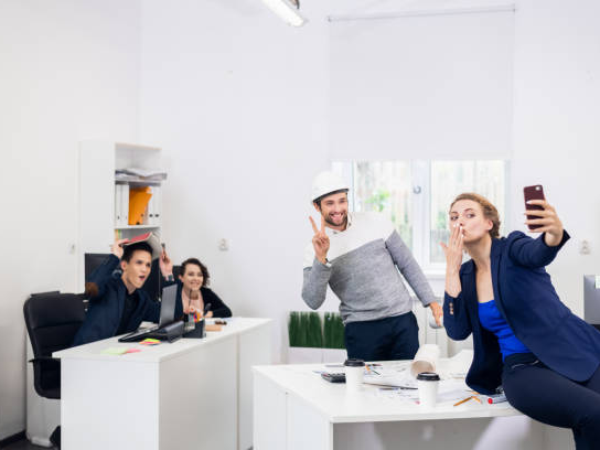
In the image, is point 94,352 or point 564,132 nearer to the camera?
point 94,352

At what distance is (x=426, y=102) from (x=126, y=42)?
2458mm

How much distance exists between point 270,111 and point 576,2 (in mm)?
2404

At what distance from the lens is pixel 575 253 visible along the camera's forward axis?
4.83 m

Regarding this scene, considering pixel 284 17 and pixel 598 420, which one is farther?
pixel 284 17

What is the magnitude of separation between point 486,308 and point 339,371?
2.29 ft

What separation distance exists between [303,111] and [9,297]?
2584 millimetres

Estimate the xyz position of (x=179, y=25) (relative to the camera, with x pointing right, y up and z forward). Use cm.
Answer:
(-101, 167, 552)

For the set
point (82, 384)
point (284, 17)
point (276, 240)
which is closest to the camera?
point (82, 384)

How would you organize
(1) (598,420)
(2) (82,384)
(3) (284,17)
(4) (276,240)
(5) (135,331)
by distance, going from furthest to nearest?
1. (4) (276,240)
2. (3) (284,17)
3. (5) (135,331)
4. (2) (82,384)
5. (1) (598,420)

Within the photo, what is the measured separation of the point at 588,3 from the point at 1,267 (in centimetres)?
440

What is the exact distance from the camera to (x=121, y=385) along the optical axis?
3021 mm

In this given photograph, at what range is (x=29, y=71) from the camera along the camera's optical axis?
13.9 feet

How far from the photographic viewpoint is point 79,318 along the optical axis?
390 cm

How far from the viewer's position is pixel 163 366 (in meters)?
3.03

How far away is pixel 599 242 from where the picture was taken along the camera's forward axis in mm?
4794

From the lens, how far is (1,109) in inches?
157

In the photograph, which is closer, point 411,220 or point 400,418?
point 400,418

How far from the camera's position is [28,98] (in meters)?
4.21

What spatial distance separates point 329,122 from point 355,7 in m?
0.93

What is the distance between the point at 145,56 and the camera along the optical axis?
557 centimetres

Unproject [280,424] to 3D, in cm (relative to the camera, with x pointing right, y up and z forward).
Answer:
(-7, -77, 255)

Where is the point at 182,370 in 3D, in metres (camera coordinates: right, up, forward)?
(-0.57, -0.71, 3.22)
